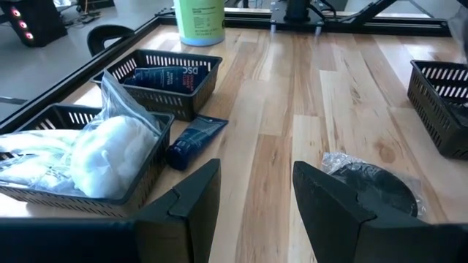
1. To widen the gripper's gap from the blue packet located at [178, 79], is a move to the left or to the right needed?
Right.
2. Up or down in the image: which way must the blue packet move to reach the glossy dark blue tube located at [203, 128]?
Down.
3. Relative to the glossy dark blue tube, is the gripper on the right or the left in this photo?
Right.
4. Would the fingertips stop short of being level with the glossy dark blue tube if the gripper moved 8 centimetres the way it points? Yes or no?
Yes.
